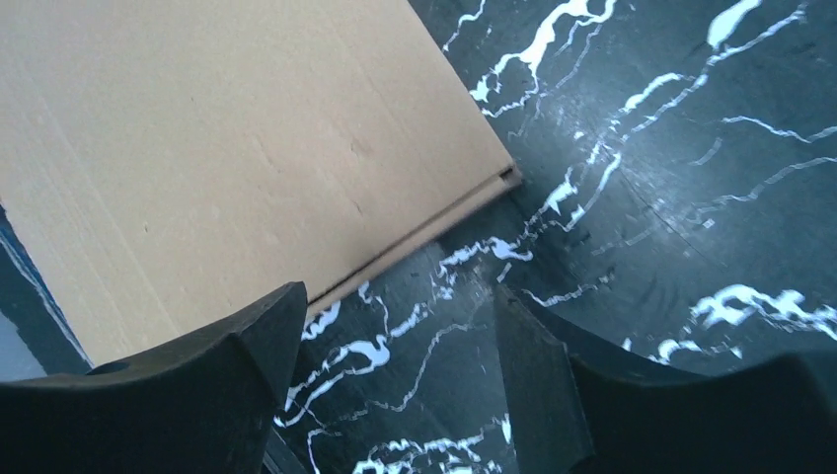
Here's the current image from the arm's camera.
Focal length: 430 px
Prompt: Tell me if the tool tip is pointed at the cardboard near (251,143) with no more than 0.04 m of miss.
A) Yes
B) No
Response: B

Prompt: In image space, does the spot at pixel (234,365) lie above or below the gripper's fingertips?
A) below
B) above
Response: A

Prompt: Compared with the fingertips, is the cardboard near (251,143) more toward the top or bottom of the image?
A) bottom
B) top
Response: B

